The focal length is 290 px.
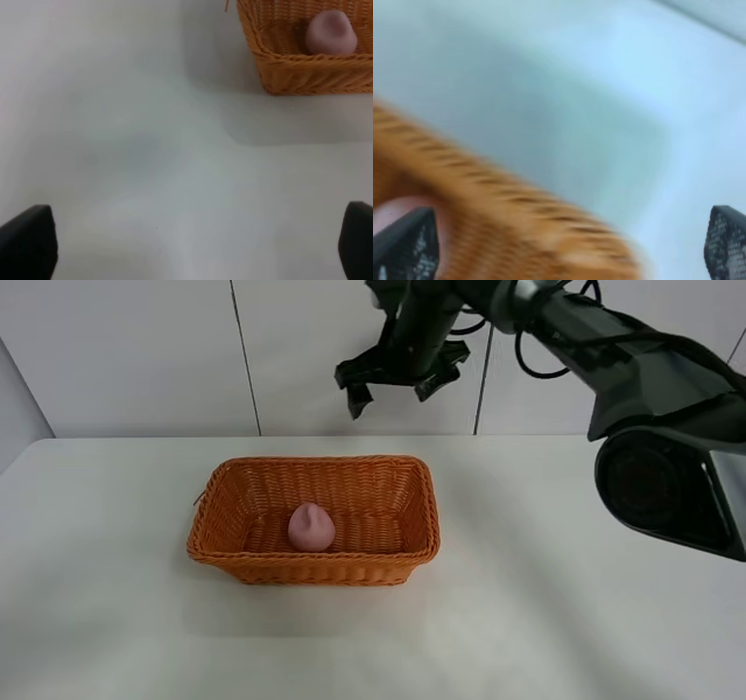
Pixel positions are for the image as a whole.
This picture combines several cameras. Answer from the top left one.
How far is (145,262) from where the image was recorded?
308 mm

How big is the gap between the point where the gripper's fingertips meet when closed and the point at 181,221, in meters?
0.239

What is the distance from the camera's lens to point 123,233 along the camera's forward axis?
0.320 metres

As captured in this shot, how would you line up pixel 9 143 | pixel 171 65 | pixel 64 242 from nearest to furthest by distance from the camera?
1. pixel 64 242
2. pixel 9 143
3. pixel 171 65

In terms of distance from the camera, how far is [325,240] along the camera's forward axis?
0.327 metres

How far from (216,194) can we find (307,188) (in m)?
0.111

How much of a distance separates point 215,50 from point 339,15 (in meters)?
0.187

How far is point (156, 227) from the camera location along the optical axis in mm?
325

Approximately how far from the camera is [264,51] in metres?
0.337

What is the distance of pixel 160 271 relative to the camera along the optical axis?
0.999 ft

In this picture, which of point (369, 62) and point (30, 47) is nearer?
point (369, 62)

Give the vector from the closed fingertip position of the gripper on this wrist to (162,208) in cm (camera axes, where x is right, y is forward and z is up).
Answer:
(-3.3, 23.5, -5.9)

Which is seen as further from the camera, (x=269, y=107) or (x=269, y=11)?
(x=269, y=11)

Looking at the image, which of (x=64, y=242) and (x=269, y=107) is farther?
(x=269, y=107)

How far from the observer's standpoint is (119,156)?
0.371 metres

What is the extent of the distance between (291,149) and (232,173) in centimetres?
8.8

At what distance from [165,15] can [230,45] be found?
136 millimetres

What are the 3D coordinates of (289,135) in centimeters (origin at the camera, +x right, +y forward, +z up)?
(14.2, 39.1, -1.1)

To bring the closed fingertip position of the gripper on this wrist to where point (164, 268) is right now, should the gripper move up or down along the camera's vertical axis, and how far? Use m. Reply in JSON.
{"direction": "down", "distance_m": 0.113}

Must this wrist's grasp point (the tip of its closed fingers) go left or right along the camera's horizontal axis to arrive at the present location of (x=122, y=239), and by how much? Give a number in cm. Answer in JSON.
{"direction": "left", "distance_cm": 7.5}

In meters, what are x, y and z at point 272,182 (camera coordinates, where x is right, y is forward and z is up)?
(0.108, 0.357, -0.068)

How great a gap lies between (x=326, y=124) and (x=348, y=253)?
33.7 cm

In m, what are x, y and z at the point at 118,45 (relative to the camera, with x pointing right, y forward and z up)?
(-0.111, 0.481, 0.136)

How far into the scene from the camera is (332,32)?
0.421 m

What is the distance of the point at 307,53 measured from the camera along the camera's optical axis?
45.6 centimetres

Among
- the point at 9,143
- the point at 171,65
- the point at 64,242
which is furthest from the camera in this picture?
the point at 171,65

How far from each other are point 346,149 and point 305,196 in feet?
0.314
